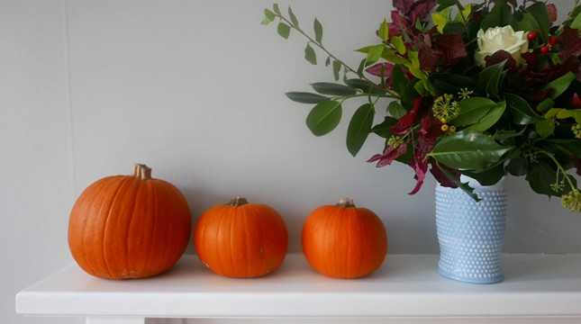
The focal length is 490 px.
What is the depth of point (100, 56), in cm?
84.7
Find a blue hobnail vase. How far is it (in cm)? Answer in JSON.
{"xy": [471, 232], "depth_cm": 69.4}
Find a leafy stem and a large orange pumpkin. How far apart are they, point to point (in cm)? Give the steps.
Leafy stem: at (329, 53), depth ≈ 75.4 cm
Large orange pumpkin: at (129, 226), depth ≈ 70.5 cm
Gap in the image plane ≈ 38.7 cm
Depth gap = 75.4 - 70.5 = 4.9 cm
Distance = √(gap in the image plane² + depth gap²) = √(38.7² + 4.9²) = 39.0 cm
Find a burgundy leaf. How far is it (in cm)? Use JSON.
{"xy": [422, 152], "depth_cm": 63.3}
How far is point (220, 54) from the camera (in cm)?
84.9
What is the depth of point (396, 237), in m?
0.86
